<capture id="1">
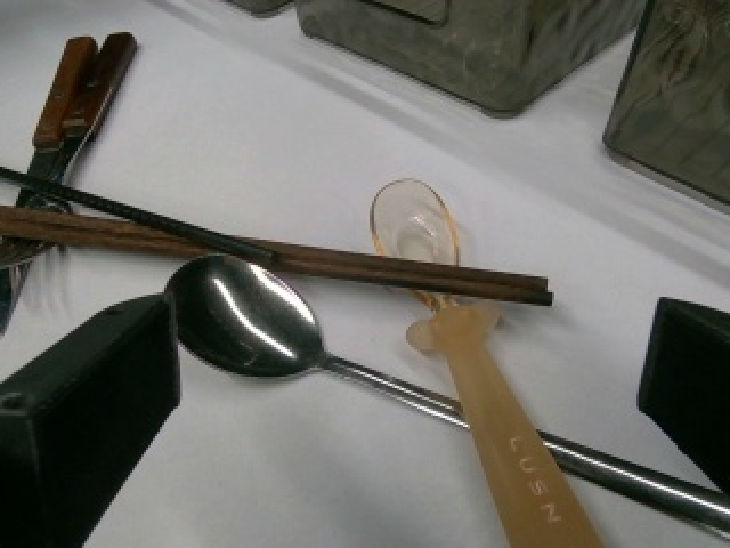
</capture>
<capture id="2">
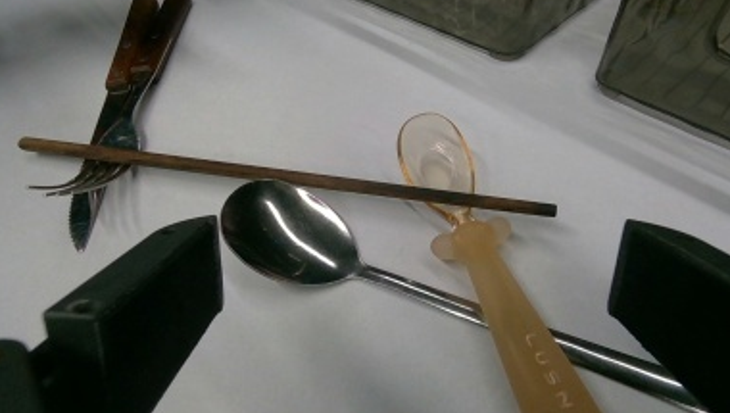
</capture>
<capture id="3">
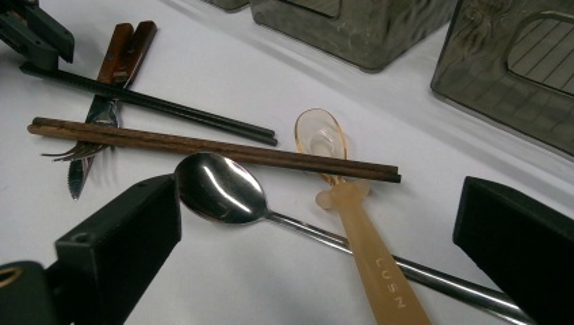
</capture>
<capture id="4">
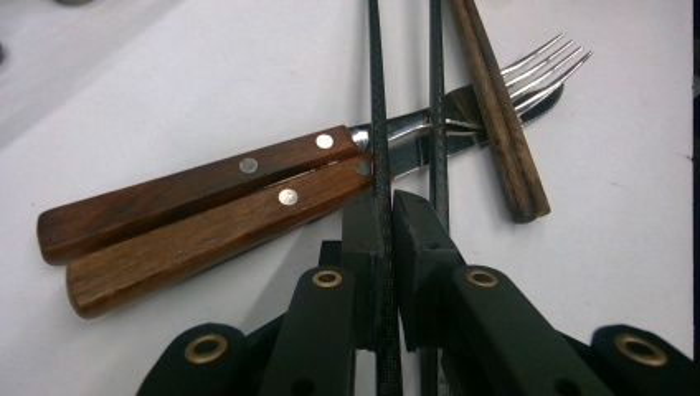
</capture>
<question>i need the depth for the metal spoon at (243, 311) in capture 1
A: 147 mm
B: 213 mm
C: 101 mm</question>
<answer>A</answer>
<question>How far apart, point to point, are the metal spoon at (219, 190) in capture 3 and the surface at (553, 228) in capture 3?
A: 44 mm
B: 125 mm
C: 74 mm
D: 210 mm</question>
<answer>B</answer>
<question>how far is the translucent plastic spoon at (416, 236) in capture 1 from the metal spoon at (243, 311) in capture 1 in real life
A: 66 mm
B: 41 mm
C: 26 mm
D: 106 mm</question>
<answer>A</answer>
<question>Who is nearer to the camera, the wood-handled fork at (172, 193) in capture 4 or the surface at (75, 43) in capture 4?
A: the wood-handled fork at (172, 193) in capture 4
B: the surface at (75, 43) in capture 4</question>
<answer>A</answer>
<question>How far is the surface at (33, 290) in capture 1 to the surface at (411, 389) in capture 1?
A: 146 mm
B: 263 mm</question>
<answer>A</answer>
